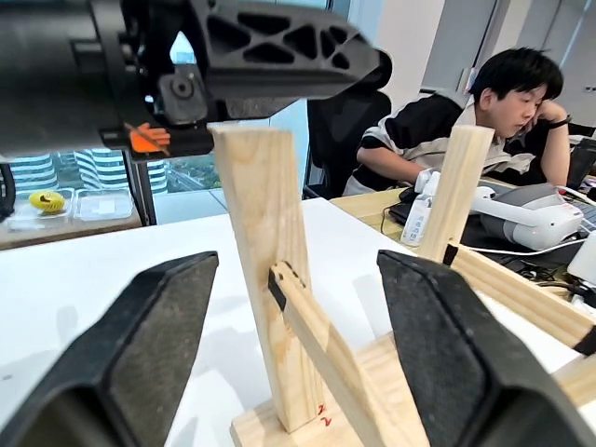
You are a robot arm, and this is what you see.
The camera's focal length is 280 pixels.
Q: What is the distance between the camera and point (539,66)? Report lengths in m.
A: Around 0.818 m
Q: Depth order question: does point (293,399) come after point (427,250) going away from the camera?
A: No
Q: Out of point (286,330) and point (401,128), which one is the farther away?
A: Point (401,128)
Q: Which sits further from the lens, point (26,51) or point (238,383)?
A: Point (238,383)
